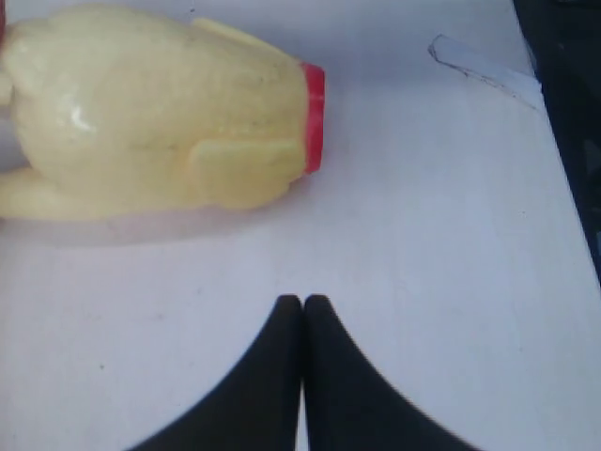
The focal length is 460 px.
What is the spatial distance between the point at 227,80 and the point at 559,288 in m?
0.18

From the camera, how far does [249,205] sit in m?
0.21

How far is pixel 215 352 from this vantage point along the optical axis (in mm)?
197

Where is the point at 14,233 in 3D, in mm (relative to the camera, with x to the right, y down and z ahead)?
(-129, 13, 212)

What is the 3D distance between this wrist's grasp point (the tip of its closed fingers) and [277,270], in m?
0.09

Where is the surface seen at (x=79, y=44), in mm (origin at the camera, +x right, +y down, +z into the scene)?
(-78, -56, 165)

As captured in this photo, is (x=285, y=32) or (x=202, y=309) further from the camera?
(x=285, y=32)

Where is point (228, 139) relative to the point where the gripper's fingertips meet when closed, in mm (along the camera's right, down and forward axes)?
(-30, -58, 67)

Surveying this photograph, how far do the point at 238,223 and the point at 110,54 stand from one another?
9.1cm

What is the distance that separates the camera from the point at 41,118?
0.546 feet

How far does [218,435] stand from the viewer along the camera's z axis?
6.2 centimetres

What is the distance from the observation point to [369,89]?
0.850 ft

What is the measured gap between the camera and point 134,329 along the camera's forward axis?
0.650ft

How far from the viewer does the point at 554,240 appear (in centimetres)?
22.7

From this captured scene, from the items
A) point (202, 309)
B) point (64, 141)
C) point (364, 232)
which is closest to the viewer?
point (64, 141)

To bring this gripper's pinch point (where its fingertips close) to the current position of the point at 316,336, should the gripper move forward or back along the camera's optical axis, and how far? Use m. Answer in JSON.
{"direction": "back", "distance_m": 0.026}

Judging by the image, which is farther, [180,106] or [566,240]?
[566,240]

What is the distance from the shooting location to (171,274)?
0.21m

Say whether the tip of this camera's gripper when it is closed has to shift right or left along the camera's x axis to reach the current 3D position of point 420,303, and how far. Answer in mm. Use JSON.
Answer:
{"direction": "right", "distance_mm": 53}

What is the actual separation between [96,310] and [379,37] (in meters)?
0.21

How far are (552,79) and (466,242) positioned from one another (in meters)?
0.12

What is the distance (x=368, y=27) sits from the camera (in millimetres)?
278

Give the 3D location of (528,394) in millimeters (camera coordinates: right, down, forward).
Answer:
(97, 80, 198)

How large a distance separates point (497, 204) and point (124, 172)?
176mm

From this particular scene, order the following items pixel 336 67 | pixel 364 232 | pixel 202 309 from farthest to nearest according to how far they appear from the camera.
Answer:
pixel 336 67
pixel 364 232
pixel 202 309

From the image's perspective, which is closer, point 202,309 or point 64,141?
point 64,141

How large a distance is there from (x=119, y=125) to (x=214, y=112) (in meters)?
0.04
